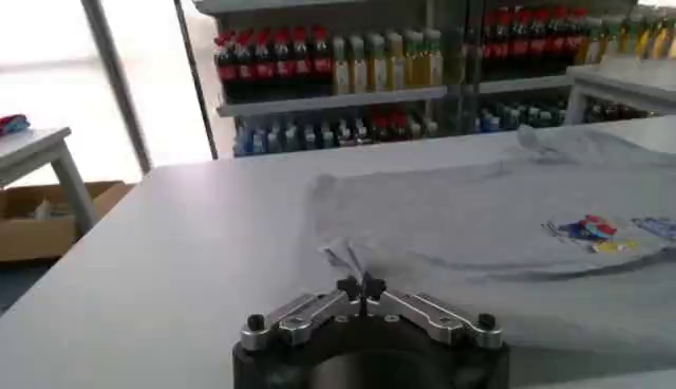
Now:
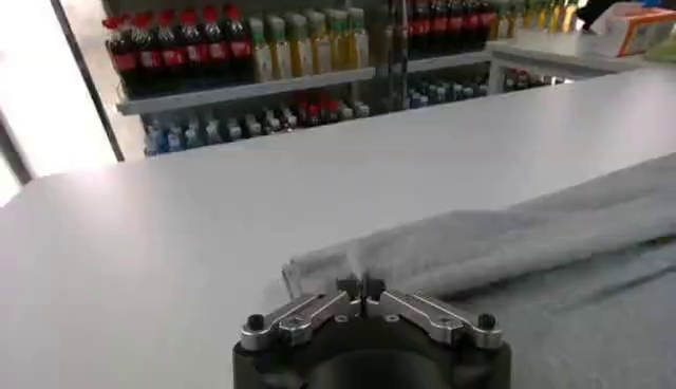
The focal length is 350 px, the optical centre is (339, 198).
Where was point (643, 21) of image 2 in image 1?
out of view
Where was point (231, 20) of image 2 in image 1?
[317, 39]
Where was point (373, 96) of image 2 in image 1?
[443, 114]
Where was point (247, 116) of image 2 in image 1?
[323, 125]
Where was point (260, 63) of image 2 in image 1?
[338, 79]
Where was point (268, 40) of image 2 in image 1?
[348, 58]
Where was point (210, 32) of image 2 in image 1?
[298, 49]
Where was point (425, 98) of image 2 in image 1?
[496, 120]
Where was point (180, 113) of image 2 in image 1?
[265, 118]
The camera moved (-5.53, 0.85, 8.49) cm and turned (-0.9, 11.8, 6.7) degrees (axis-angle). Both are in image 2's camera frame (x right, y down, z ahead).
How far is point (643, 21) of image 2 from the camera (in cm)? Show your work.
Match in image 1: out of view, so can't triangulate
Depth by eye: about 84.9 cm
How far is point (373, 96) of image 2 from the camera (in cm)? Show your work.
Match in image 1: (443, 114)
Lens distortion: small
With the camera's turn undone = (443, 114) rotated by (0.9, -11.8, -6.7) degrees = (358, 104)
Shift in x = 358 - 373 = -15 px
Pixels from centre = 358 - 339 = 19 px
Depth = (focal length * move right - pixels from centre * move ahead) / shift = (350 * (-5.53) - 19 * 8.49) / (-15) = (-1935.5 - 161.31) / (-15) = -2096.81 / (-15) = 139.8 cm
